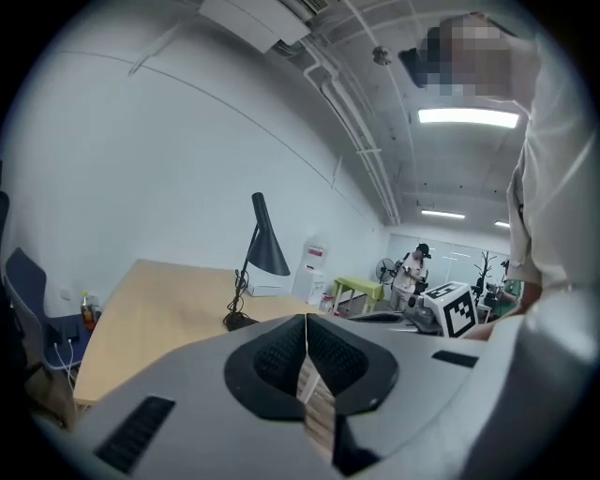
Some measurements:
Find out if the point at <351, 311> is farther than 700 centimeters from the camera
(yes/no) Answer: no
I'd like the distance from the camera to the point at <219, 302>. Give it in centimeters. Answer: I'd say 60.7 centimeters.
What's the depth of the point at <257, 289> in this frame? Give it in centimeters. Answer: That's 79.8 centimeters.
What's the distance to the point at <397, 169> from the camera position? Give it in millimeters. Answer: About 2985 millimeters from the camera.
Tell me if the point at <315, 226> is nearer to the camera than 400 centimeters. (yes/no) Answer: yes
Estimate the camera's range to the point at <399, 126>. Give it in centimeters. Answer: Somewhere near 192.1 centimeters.
